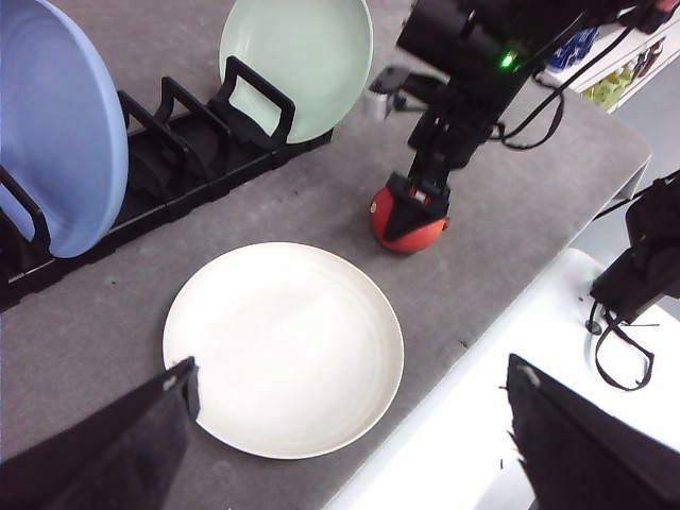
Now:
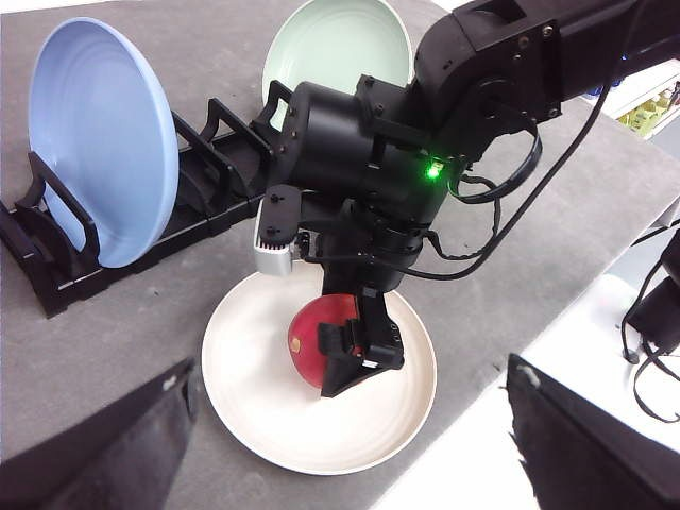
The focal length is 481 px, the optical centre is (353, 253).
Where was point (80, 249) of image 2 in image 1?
[29, 239]
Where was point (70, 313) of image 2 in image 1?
[23, 307]
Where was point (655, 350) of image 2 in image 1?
[614, 318]
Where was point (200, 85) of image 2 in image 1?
[154, 63]
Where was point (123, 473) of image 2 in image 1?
on the gripper
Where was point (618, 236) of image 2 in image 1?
[582, 209]
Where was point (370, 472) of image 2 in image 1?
[338, 453]
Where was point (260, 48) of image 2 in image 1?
[218, 23]
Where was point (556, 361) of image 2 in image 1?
[521, 335]
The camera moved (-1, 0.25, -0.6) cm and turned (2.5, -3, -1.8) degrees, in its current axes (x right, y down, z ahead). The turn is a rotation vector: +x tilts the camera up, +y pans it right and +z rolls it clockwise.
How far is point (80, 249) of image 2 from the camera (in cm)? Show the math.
In image 1: (29, 239)
Lens distortion: small
Without the rotation = (29, 239) rotated by (-2.5, 3, 1.8) degrees = (65, 251)
Parallax in x = 65 - 80 = -15 px
Pixels from centre = 65 - 353 = -288 px
Depth = (focal length * move right - pixels from centre * move ahead) / parallax = (481 * (-1) - (-288) * (-0.6)) / (-15) = (-481 - 172.8) / (-15) = -653.8 / (-15) = 43.6 cm
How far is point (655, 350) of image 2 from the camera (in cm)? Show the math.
In image 1: (614, 318)
Lens distortion: small
Without the rotation = (614, 318) rotated by (-2.5, 3, 1.8) degrees = (647, 351)
Parallax in x = 647 - 655 = -8 px, too small to triangulate
Depth ~ 52.3 cm
